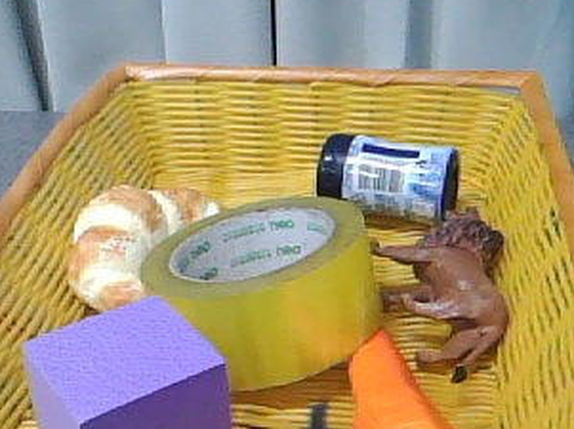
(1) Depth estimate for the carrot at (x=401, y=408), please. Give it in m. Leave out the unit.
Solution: 0.358
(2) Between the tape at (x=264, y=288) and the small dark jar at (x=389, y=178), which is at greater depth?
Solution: small dark jar
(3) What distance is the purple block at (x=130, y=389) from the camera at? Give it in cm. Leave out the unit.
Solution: 33.9
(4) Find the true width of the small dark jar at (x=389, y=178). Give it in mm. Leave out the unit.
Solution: 43
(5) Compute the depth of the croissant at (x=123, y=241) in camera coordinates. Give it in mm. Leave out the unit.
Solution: 479
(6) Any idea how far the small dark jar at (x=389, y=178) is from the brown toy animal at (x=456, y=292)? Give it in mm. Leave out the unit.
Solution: 104
